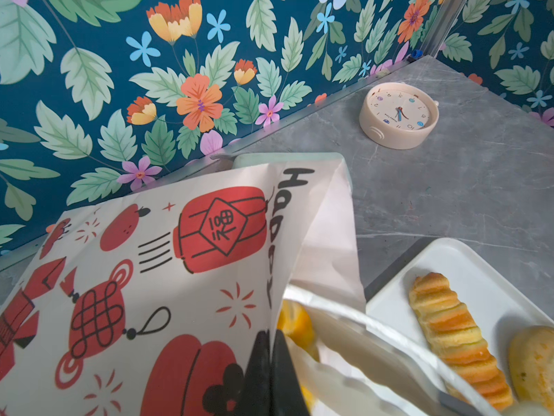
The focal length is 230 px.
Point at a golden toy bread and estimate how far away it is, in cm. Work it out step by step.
Position in the image: (453, 334)
Endpoints: (438, 356), (480, 331)
Apparent size = sqrt((480 - 438)**2 + (356 - 331)**2) = 49 px
Physical size ~ 4.9 cm
Distance from the camera = focal length * physical size / apparent size = 230 * 4.9 / 49 = 23.0 cm
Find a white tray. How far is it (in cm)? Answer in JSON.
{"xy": [502, 309], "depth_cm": 28.2}
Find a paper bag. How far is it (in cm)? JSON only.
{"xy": [138, 309], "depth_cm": 14.2}
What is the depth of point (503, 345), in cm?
26.3
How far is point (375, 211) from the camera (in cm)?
34.8
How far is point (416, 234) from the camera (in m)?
0.331
